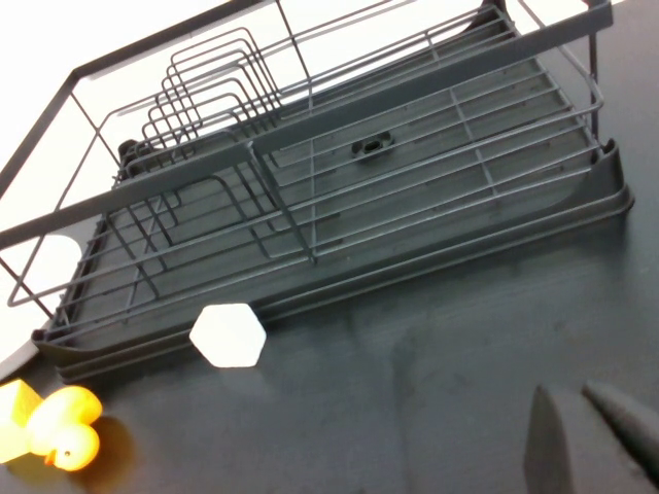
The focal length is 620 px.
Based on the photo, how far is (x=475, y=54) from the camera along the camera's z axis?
1.202ft

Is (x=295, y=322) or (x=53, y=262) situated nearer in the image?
(x=295, y=322)

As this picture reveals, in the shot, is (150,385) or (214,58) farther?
(214,58)

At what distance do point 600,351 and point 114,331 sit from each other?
0.332m

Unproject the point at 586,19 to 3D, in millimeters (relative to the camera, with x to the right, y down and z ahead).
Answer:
(145, -135, 352)

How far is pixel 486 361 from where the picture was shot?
35.0 centimetres

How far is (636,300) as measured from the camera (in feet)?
1.123

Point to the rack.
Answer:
[340,196]

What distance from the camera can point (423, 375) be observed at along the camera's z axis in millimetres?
358

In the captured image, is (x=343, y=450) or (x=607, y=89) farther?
(x=607, y=89)

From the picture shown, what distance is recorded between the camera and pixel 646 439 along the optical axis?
94 mm

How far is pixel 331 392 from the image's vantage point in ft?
1.215

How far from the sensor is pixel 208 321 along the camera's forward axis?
41.5 centimetres

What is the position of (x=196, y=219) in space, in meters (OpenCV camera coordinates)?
(-0.113, -0.036, 0.543)

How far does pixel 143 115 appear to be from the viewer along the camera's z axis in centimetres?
69.1

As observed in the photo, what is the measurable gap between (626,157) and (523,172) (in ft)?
0.217

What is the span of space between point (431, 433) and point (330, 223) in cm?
19.1

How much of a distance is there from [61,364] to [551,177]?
1.238ft
